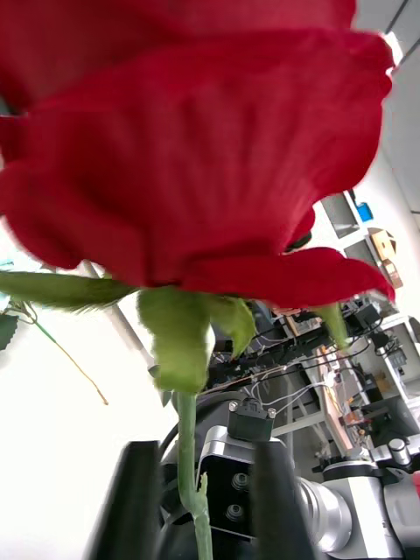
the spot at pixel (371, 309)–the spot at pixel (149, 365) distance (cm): 62.5
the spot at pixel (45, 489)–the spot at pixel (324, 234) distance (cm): 278.5
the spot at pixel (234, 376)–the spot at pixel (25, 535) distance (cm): 73.8
